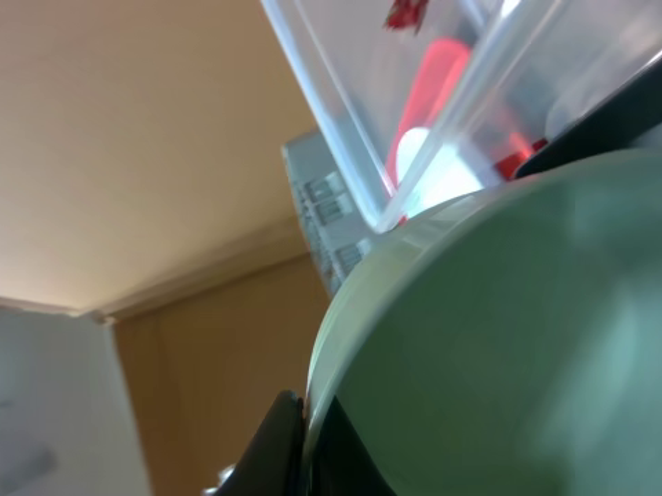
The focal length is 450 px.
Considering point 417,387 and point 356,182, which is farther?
point 356,182

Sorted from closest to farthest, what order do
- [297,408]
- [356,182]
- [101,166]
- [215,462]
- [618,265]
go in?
[297,408] < [618,265] < [356,182] < [101,166] < [215,462]

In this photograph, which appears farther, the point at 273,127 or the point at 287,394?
the point at 273,127

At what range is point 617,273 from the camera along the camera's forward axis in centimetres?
13.6

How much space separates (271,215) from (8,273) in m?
0.527

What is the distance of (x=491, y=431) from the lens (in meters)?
0.149

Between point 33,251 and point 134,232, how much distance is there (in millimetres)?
171

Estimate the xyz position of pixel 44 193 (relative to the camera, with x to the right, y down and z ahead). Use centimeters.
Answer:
(-41.5, -7.9, 62.1)

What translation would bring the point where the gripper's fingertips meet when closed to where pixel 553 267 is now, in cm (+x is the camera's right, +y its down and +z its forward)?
(7.2, -2.9, 4.3)

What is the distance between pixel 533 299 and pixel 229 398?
1047mm

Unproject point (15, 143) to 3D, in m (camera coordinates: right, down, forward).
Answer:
(-0.377, -0.125, 0.510)

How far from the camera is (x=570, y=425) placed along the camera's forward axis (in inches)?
5.93

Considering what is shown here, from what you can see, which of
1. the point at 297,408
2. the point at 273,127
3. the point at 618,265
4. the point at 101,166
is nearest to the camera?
the point at 297,408

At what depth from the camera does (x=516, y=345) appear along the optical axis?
0.474 feet

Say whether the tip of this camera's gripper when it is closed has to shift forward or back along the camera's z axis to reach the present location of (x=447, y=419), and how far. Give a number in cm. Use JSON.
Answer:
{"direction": "forward", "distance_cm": 4.8}

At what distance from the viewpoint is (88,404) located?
1.473m

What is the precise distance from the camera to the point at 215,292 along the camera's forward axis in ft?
3.799

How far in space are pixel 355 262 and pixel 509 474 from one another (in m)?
0.401

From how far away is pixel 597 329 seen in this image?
0.143 m

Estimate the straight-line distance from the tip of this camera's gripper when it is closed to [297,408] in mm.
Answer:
13

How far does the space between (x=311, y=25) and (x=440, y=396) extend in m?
0.190

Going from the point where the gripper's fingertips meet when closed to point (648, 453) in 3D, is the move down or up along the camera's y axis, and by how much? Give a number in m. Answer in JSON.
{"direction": "down", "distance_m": 0.028}

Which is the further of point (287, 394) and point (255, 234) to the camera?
point (255, 234)

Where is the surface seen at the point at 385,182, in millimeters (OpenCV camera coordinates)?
(25, -31, 210)

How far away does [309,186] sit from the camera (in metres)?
0.563

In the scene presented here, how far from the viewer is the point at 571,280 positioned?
0.140 meters

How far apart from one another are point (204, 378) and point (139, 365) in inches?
6.80
